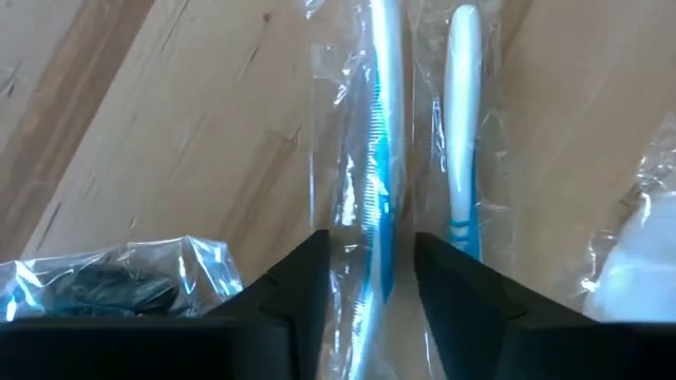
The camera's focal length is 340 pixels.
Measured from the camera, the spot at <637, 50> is 4.2 in away.
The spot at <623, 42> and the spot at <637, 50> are 0.2 in apart.
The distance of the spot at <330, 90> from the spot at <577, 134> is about 3.2 in.
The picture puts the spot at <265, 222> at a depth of 4.3 in.
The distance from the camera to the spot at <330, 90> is 4.0 in.
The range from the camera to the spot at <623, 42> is 4.2 in.
